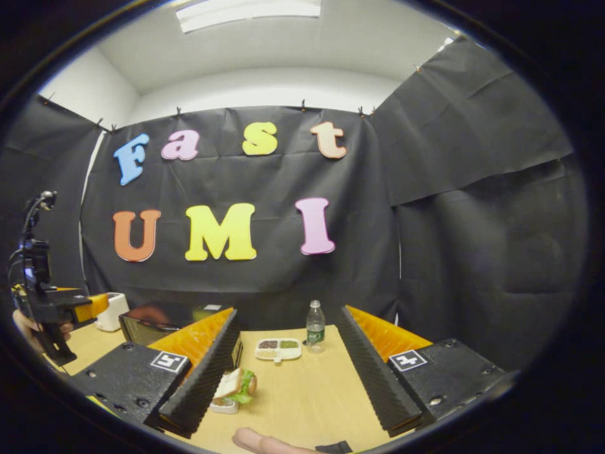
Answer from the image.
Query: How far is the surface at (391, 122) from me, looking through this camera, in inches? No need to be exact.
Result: roughly 36 inches
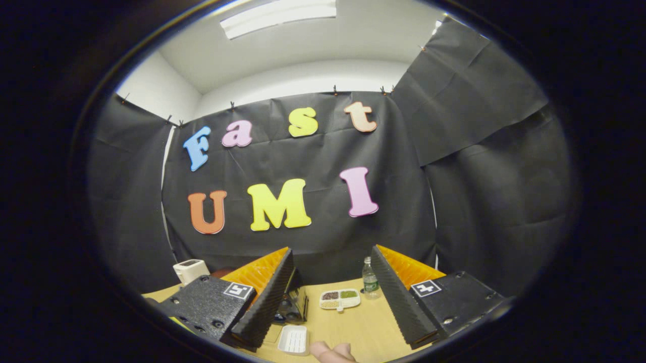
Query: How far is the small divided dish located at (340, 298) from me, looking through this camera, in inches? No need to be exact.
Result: roughly 19 inches
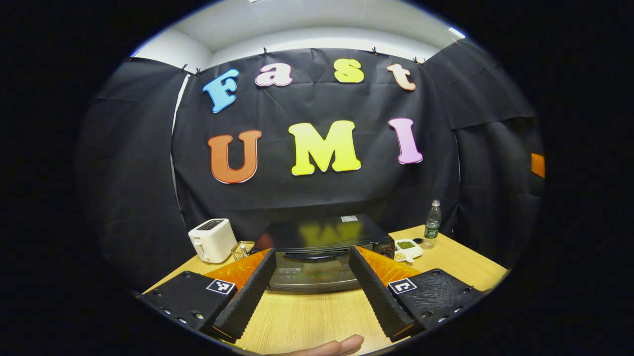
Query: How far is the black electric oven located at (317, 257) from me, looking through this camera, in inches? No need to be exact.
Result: roughly 11 inches
